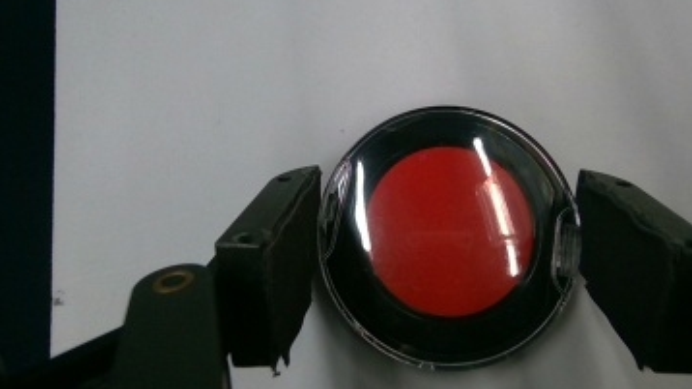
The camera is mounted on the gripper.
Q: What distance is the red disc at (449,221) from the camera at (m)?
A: The red disc at (449,221) sits about 0.086 m away.
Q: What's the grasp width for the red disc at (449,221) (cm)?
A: It measures about 3.3 cm.
